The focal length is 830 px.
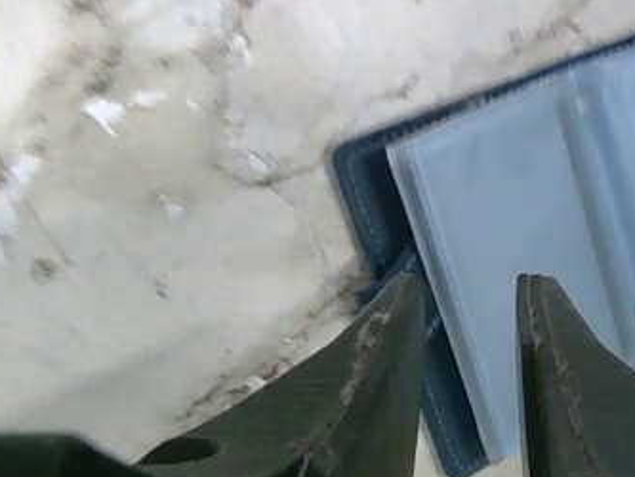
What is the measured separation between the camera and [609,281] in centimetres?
23.7

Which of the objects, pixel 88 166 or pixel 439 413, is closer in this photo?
pixel 88 166

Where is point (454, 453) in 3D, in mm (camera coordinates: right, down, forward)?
(39, 61, 236)

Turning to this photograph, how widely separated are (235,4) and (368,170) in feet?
0.175

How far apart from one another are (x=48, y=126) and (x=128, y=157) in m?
0.018

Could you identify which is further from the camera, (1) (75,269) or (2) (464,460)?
(2) (464,460)

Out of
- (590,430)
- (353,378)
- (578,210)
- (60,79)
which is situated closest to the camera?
(590,430)

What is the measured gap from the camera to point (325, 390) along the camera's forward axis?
9.4 centimetres

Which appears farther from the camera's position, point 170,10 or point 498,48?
point 498,48

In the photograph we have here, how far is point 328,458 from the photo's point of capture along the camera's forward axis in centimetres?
7.7

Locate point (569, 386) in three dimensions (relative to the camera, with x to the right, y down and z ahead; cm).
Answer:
(2.8, 1.7, 9.0)

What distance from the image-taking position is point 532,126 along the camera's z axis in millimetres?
222

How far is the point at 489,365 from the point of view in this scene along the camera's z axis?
0.738 feet

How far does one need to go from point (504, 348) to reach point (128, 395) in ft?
0.313

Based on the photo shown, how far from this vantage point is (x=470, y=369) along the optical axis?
0.224 metres

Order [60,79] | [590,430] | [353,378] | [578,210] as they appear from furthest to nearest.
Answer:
[578,210] → [60,79] → [353,378] → [590,430]

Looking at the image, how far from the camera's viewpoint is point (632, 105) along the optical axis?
0.233m

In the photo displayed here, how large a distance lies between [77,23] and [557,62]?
12.9 cm

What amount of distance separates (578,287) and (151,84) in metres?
0.127

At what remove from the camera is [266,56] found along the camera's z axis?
214 mm

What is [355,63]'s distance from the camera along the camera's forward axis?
220 millimetres

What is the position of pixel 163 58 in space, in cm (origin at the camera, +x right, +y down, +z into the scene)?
(-3.5, -4.3, 20.8)

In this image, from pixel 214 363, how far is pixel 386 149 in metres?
0.069
